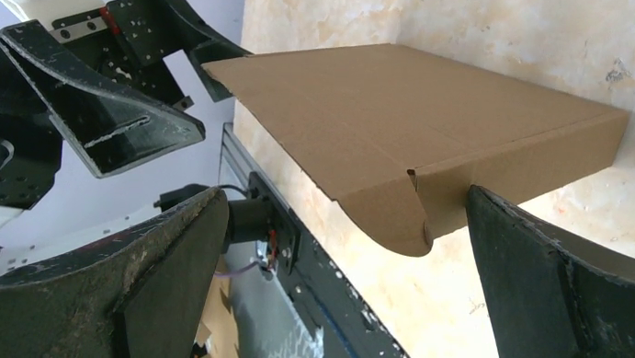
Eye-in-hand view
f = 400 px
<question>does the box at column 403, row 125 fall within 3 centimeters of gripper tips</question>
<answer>nope</answer>
